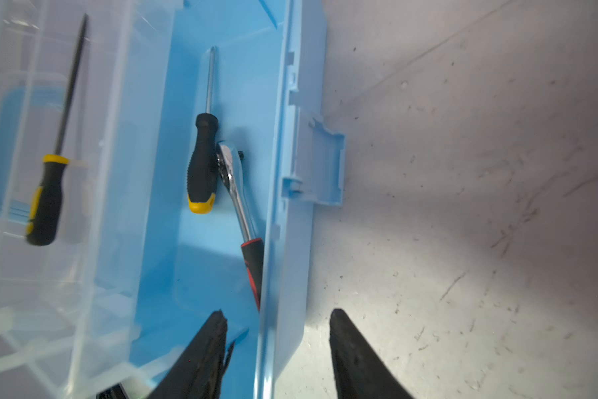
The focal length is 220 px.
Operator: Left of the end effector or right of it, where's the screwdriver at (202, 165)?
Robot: left
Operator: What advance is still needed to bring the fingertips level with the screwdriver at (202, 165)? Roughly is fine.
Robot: 11 centimetres
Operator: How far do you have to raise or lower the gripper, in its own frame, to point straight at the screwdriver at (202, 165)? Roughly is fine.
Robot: up by 3 centimetres
